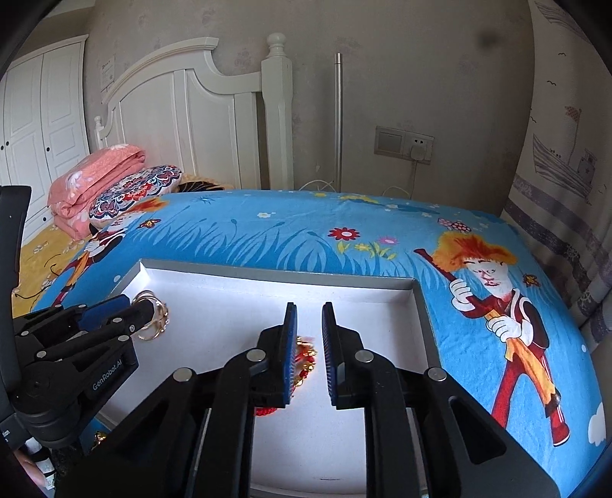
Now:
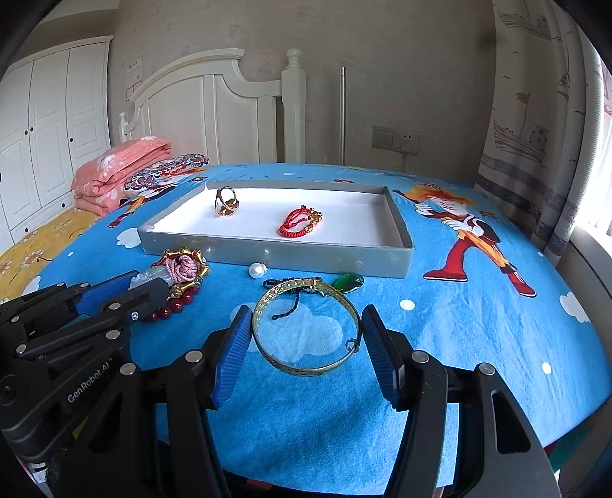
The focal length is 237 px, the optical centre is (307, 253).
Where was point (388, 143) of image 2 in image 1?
[394, 149]
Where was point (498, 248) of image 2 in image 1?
[547, 361]
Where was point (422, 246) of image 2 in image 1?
hidden
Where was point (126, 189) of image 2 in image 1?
[90, 216]
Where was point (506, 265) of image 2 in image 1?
[552, 396]
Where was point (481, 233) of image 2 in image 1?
[531, 335]
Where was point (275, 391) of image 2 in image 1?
out of view
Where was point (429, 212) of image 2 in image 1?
[469, 301]
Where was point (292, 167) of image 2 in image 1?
[271, 201]
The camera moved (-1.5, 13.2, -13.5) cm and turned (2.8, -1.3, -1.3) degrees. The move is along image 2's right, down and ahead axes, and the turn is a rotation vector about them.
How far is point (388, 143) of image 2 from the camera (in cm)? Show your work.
Same point in image 1: (394, 149)
Lens distortion: too large to triangulate
Estimated depth ≈ 76.9 cm
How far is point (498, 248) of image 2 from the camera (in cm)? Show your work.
Same point in image 1: (547, 361)
Lens distortion: too large to triangulate
Estimated depth ≈ 24.9 cm
